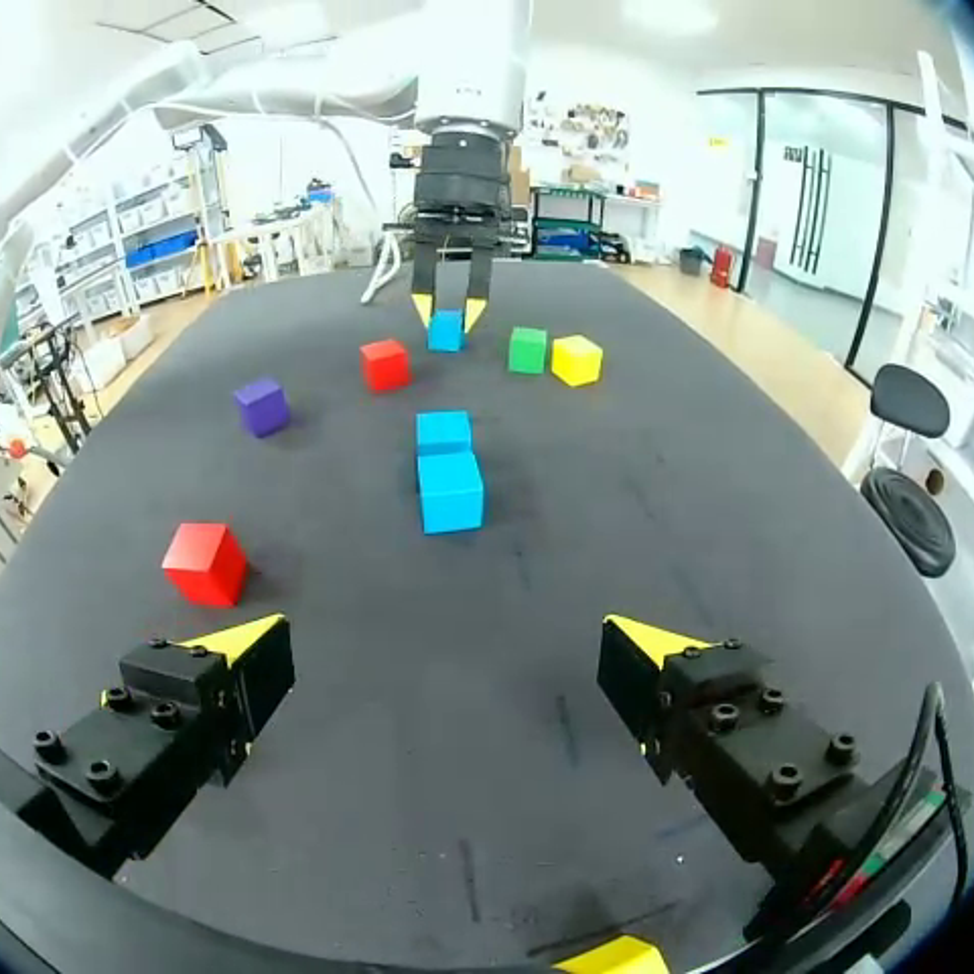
Measured side to side, is the light-blue cube near x=451, y=481 larger than 2.7 inches? (yes/no) -> No
